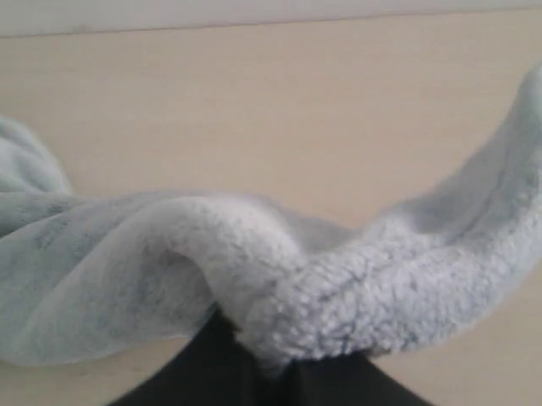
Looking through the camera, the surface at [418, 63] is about 0.417 meters away.
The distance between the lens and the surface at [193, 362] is 0.072 meters.
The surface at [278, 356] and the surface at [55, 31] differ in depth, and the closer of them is the surface at [278, 356].
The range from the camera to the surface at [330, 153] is 0.379 meters.
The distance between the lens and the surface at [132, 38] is 0.469 meters.
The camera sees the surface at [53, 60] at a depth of 0.464 meters.
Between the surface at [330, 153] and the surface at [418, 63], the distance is 0.138 meters.
